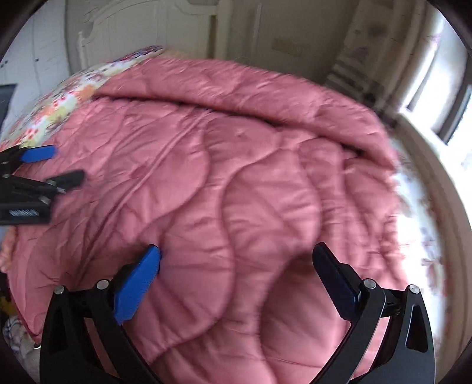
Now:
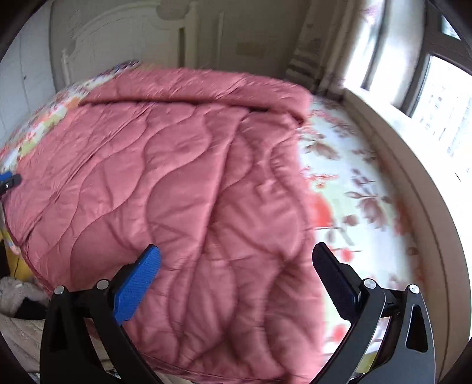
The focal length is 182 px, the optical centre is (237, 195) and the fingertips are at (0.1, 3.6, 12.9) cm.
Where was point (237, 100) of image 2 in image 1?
[329, 131]
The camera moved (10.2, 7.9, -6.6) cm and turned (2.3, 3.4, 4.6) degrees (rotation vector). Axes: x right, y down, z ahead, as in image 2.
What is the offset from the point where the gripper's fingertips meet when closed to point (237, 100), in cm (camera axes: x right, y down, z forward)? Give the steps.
Match in image 1: (329, 131)
Lens distortion: too large to triangulate
Depth: about 28.5 cm
Right of the camera: about 0.0 cm
Down from the camera: about -16.3 cm
Offset = (right, down, depth) - fingertips = (0.0, -16.3, 28.5) - (0.1, 3.6, 12.9) = (-0.1, -19.9, 15.6) cm
Would closing now pinch that exact spot? no
